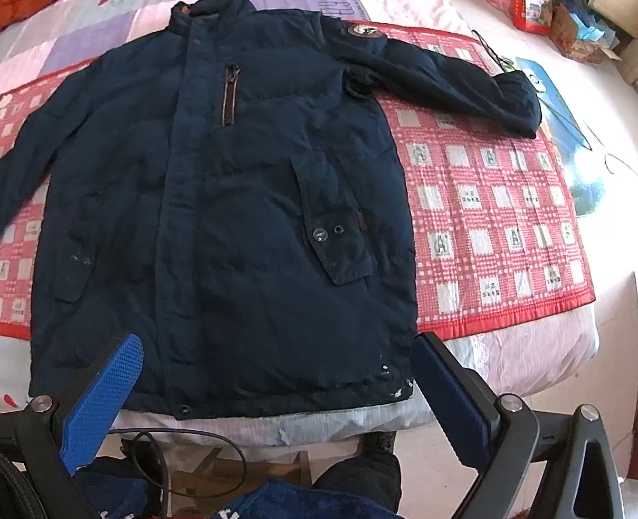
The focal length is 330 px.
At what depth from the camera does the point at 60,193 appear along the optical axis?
422 millimetres

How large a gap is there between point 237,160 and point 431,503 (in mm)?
1191

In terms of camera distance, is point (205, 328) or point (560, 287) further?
point (560, 287)

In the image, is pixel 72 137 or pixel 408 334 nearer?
pixel 408 334

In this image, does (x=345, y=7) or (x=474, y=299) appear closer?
(x=474, y=299)

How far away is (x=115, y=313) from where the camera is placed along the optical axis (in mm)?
377

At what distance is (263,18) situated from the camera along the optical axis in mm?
541

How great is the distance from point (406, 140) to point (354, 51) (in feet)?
0.640

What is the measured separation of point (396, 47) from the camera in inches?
21.07

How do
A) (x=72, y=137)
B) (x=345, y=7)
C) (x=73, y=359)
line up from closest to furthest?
1. (x=73, y=359)
2. (x=72, y=137)
3. (x=345, y=7)

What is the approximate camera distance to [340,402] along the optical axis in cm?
37.6

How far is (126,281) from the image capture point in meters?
0.393

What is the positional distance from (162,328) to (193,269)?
3.48 inches

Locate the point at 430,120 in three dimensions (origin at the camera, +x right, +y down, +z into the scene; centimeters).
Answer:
(21.7, -25.8, 55.6)

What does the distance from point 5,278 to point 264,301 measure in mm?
533

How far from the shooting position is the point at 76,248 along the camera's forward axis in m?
0.406

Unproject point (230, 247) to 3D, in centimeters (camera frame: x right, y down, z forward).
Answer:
(-11.2, -1.5, 40.4)

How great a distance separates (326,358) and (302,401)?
6.4cm

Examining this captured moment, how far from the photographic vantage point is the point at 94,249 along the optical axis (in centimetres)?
41.1

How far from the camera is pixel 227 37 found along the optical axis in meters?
0.529

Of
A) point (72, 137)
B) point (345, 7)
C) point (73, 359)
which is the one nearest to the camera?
point (73, 359)

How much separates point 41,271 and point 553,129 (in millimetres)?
1341

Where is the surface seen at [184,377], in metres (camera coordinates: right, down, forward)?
(-0.166, 0.152, 0.370)
